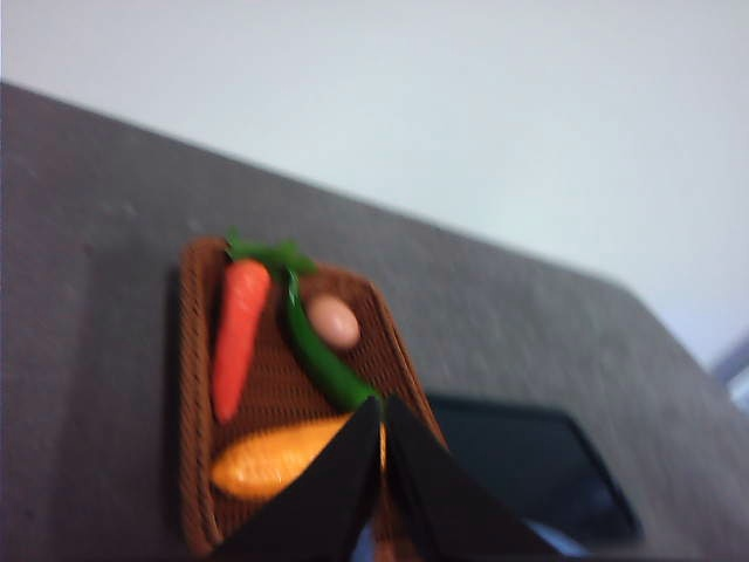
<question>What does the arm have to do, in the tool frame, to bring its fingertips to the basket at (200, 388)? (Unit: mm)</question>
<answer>119 mm to the left, then 113 mm down, then 192 mm forward</answer>
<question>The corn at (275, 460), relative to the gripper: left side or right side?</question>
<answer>Left</answer>
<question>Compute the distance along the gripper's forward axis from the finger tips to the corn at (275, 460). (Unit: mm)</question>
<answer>About 172 mm</answer>
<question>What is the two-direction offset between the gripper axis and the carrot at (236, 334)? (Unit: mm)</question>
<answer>116 mm to the left, then 114 mm down</answer>
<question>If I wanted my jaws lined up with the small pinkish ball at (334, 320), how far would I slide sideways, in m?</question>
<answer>0.047 m to the left</answer>
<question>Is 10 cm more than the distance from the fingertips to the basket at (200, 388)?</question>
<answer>No</answer>
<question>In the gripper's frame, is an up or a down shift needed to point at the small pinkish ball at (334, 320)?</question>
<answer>Down</answer>
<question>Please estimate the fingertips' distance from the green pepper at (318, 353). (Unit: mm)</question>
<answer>About 350 mm</answer>
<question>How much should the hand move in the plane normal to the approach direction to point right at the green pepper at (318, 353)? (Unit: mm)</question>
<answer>58 mm to the left, then 151 mm down</answer>
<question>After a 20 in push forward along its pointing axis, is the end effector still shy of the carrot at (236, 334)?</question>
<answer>No</answer>
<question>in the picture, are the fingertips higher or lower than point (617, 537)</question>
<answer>Higher</answer>
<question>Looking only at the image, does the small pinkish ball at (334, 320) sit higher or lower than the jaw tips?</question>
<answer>Higher</answer>
